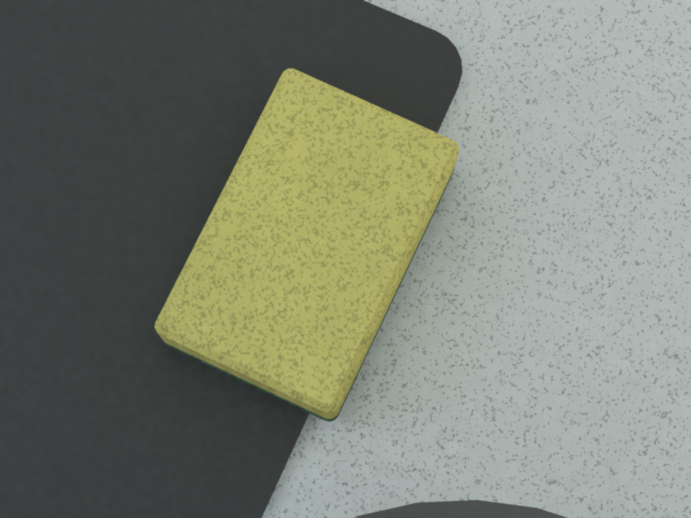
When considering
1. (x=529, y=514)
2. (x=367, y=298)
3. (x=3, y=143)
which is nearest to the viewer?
(x=529, y=514)

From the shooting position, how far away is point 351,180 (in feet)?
1.335

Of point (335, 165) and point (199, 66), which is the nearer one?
point (335, 165)

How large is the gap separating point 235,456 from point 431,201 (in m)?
0.092

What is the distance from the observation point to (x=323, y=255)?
0.402 metres

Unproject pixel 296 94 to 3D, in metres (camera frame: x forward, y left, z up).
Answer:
(0.413, 0.014, 0.047)

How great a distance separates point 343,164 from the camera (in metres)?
0.408

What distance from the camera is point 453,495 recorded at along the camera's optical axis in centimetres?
41.4

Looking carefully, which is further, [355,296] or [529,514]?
[355,296]

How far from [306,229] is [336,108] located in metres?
0.037

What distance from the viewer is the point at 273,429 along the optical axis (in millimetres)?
416

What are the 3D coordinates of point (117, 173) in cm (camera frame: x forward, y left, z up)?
(43.3, 6.9, 2.6)

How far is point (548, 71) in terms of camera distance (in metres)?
0.443

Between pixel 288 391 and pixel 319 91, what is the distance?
8.7 centimetres

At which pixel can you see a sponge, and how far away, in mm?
(308, 244), 403 mm

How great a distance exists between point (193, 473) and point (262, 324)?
5.0cm

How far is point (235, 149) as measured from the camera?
17.10 inches

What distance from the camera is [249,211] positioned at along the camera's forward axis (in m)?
0.405
